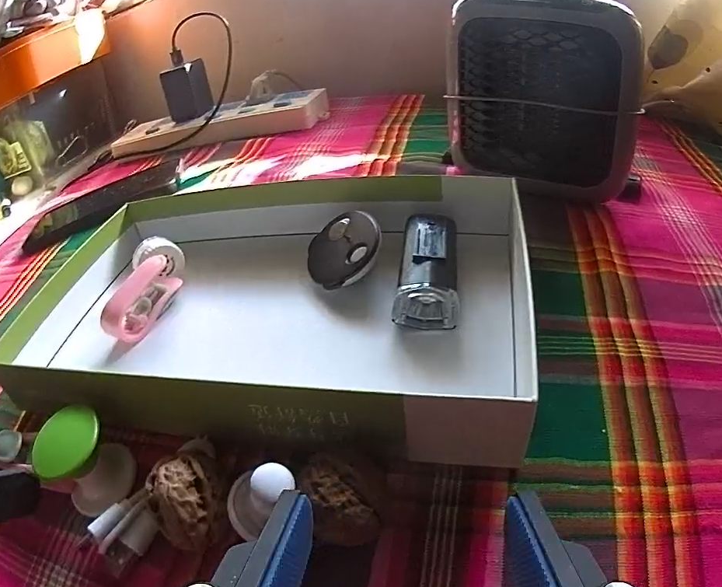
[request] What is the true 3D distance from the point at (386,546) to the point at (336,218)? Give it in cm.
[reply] 16 centimeters
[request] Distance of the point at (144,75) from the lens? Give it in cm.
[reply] 62 centimeters
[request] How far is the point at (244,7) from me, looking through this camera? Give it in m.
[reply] 0.54 meters
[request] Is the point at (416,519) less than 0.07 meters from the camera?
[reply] no
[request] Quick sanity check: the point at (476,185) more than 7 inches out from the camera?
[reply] yes
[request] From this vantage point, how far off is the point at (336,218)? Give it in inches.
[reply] 10 inches
